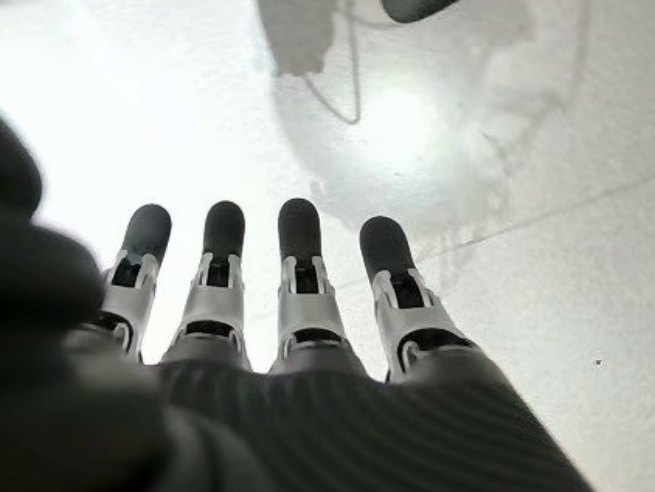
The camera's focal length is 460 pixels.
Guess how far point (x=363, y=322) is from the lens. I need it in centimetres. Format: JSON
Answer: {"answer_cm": 65}
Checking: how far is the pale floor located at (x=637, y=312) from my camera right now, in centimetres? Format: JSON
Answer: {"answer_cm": 64}
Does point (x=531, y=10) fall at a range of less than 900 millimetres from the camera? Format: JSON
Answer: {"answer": true}
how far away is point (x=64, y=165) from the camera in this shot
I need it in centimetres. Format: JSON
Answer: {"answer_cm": 61}
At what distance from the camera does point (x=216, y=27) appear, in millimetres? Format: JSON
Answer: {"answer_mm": 536}
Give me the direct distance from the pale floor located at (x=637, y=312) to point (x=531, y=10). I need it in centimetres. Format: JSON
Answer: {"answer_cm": 37}
